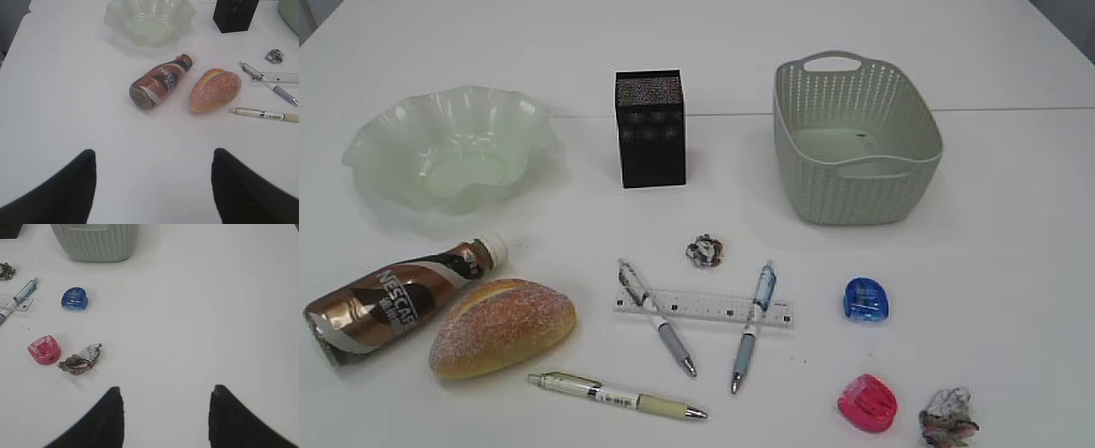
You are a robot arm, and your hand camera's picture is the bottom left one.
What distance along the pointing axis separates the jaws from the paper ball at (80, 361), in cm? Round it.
22 centimetres or so.
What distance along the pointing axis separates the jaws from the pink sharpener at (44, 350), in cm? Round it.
25 centimetres or so.
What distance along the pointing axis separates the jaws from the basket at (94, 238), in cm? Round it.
40 centimetres or so.
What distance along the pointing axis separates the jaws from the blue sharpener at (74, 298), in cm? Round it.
33 centimetres or so.
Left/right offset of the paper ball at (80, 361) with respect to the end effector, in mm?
Estimate: 110 millimetres to the left.
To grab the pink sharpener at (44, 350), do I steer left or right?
It's left for the pink sharpener at (44, 350).
